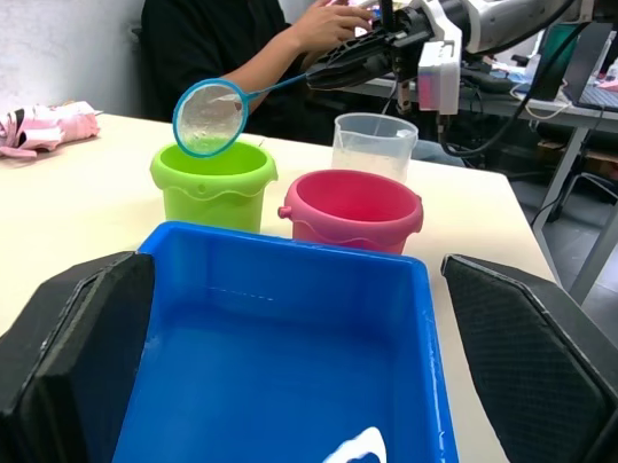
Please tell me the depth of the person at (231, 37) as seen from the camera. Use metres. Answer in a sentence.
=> From the viewpoint of this photo, the person at (231, 37) is 0.998 m away.
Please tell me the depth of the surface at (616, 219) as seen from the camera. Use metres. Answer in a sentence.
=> The image puts the surface at (616, 219) at a depth of 1.278 m.
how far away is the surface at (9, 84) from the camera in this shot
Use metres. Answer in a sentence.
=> The depth at the surface at (9, 84) is 0.674 m.
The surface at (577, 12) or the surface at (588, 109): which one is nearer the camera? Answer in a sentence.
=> Between the surface at (577, 12) and the surface at (588, 109), the one closer to the camera is the surface at (577, 12).
